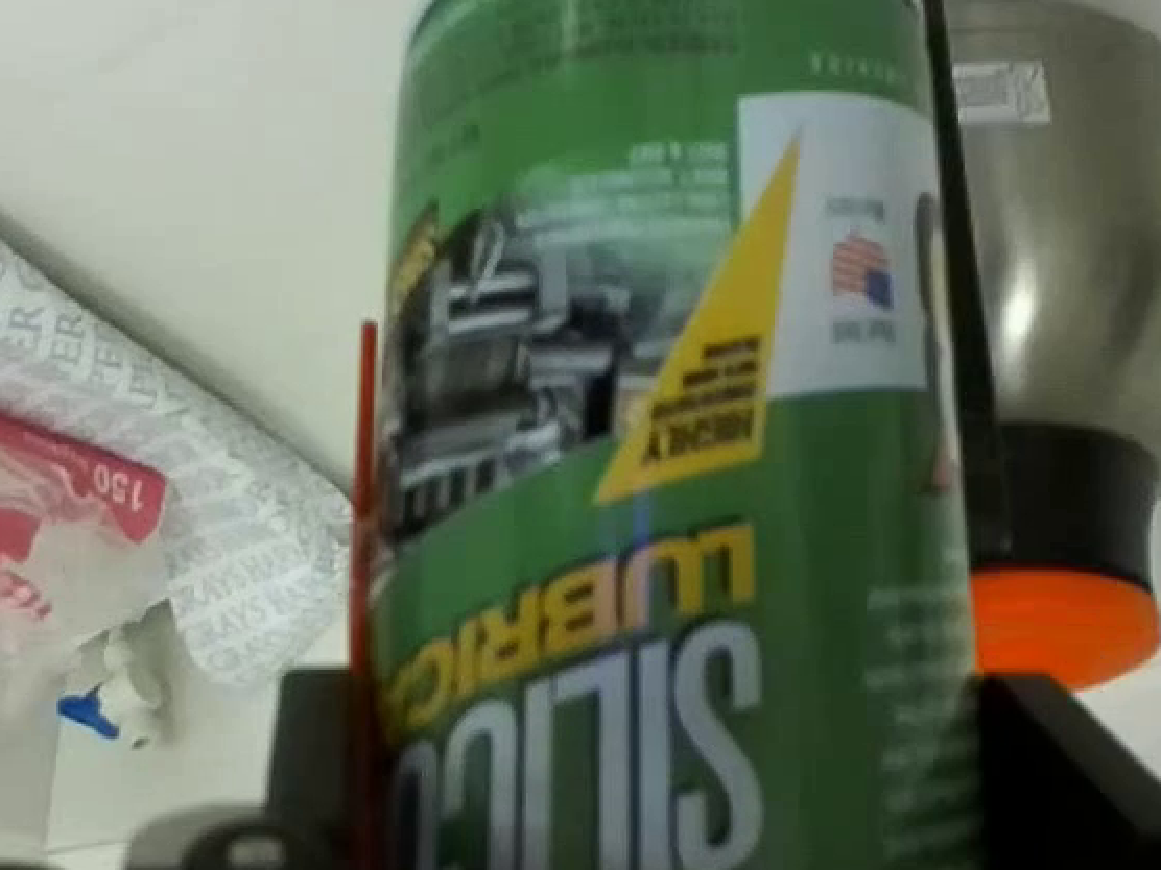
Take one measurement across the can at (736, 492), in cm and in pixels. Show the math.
Actual span ≈ 5.8 cm
Opposite edges: (379, 517), (956, 478)
Span in the image = √((956 − 379)² + (517 − 478)²) = 578 px
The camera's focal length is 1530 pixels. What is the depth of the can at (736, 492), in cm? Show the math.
Depth = focal length × actual span / span in the image = 1530 × 5.8 / 578 = 15.4 cm
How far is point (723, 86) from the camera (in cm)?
15.6
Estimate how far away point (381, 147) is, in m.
0.50
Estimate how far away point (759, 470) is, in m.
0.14
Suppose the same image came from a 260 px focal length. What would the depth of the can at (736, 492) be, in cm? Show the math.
Depth = focal length × actual span / span in the image = 260 × 5.8 / 578 = 2.6 cm
